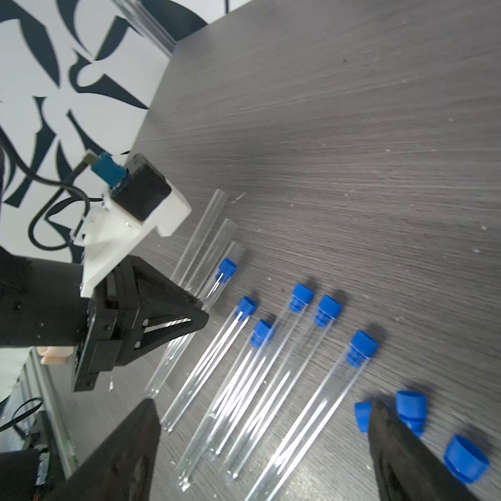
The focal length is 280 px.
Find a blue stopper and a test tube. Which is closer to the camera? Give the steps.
Blue stopper: at (465, 460), depth ≈ 13.7 cm
Test tube: at (298, 357), depth ≈ 22.5 cm
Depths: 13.7 < 22.5
Answer: blue stopper
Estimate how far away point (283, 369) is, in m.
0.230
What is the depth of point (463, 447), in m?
0.139
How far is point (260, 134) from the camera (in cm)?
35.4
